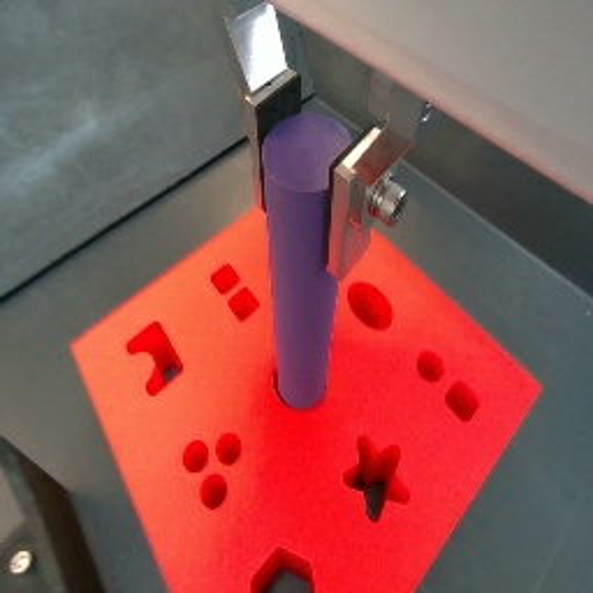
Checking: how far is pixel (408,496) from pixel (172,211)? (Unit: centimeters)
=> 30.9 centimeters
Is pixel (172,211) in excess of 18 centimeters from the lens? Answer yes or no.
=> yes
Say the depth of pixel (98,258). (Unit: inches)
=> The depth is 14.1 inches.
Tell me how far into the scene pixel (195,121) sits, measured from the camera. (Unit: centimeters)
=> Approximately 41.9 centimeters.
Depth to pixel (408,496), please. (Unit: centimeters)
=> Around 20.4 centimeters.
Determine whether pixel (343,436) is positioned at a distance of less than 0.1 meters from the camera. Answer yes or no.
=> no
